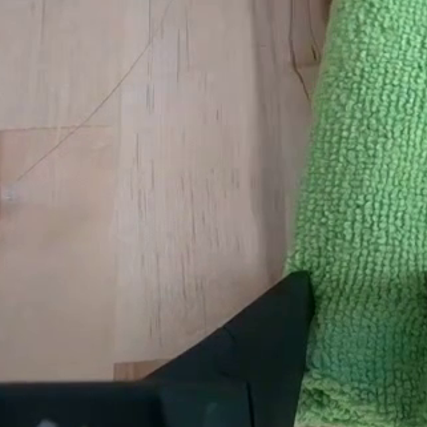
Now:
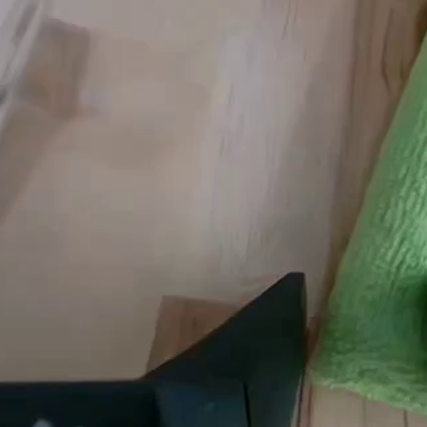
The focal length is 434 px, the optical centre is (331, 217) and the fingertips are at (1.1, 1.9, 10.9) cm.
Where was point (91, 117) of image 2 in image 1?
[15, 212]
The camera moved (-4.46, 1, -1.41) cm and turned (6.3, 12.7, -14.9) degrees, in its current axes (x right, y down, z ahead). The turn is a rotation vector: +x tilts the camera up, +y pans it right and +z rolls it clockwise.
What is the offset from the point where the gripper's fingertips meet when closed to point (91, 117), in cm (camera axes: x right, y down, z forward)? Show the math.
In image 1: (15, 212)
Lens distortion: small
With the camera's turn undone = (15, 212) rotated by (-6.3, -12.7, 14.9) degrees = (-151, 151)
Shift in x = -151 − 91 = -242 px
Pixels from centre = -151 − 331 = -482 px
Depth = (focal length × move right − pixels from centre × move ahead) ÷ shift = (434 × (-4.46) − (-482) × (-1.41)) ÷ (-242) = (-1935.64 − 679.62) ÷ (-242) = -2615.26 ÷ (-242) = 10.8 cm
Right of the camera = (x − centre x) × depth ÷ focal length = (91 − 331) × 10.8 ÷ 434 = -6.0 cm
Down from the camera = (y − centre y) × depth ÷ focal length = (117 − 217) × 10.8 ÷ 434 = -2.5 cm
From the fingertips = (right, down, depth) − fingertips = (-6.0, -2.5, 10.8) − (1.1, 1.9, 10.9) = (-7.1, -4.4, -0.1) cm
Is that point where the fingertips would close? no
